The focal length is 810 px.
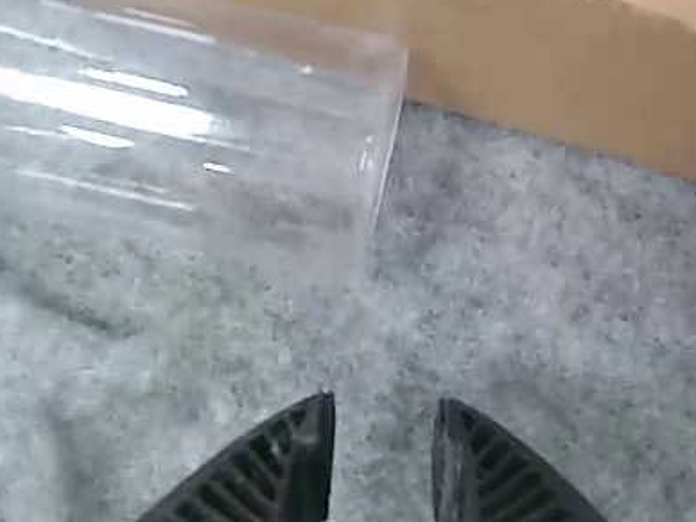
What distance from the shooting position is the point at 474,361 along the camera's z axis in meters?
0.16

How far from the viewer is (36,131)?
161 millimetres

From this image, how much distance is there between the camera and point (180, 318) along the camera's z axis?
16.0 centimetres

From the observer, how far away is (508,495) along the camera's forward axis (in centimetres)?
10.6

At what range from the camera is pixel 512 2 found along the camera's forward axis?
12.5 centimetres

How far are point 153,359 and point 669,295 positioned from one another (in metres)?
0.10

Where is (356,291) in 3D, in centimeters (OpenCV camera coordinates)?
(0.2, 0.6, 16.0)

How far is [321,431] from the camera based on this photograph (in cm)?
12.3

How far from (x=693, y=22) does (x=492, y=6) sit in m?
0.03

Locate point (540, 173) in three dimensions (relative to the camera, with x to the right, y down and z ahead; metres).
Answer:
(0.039, -0.018, 0.165)

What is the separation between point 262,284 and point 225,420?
0.089 ft

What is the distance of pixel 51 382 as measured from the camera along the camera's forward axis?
15.7cm

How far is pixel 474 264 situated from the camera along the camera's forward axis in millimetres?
161

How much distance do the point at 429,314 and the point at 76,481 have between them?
72mm

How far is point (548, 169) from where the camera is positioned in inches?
6.52

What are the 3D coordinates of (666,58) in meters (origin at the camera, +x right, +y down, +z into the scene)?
(0.050, -0.032, 0.127)

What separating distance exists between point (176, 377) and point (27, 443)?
29 millimetres

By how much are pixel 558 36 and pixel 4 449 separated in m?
0.12
